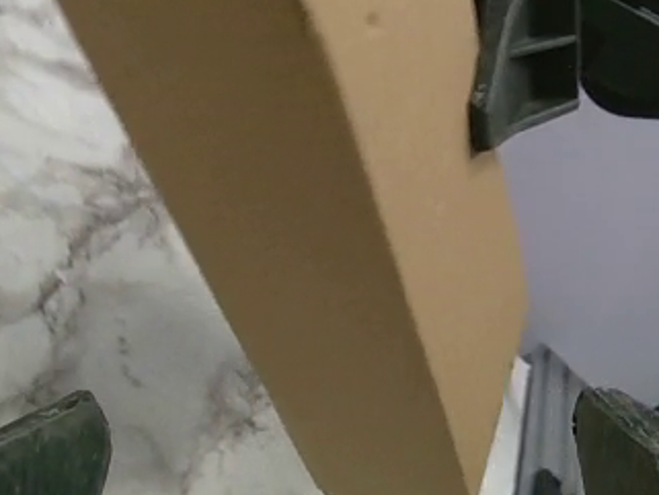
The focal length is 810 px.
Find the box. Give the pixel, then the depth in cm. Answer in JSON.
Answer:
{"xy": [311, 150], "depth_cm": 16.3}

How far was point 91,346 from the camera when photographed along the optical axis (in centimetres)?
39.1

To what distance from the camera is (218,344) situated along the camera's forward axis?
1.508 feet

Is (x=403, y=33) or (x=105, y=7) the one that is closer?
(x=105, y=7)

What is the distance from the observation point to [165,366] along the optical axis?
41.6 centimetres

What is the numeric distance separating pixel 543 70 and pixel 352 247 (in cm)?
13.6

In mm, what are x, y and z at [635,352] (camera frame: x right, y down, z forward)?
(305, 104, 779)

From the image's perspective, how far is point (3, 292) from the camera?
0.377 meters

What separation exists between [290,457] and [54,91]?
10.87 inches

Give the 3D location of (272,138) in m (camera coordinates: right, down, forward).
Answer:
(-0.011, -0.021, 0.164)

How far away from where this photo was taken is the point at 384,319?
191 millimetres

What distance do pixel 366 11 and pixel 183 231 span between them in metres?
0.065

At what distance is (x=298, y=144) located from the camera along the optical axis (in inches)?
6.40

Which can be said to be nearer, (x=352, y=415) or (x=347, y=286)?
(x=347, y=286)

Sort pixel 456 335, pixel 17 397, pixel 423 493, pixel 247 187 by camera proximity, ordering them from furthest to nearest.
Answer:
pixel 17 397
pixel 423 493
pixel 456 335
pixel 247 187

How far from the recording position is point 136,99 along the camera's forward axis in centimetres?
16.7

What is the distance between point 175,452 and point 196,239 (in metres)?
0.217

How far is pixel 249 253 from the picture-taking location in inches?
7.41
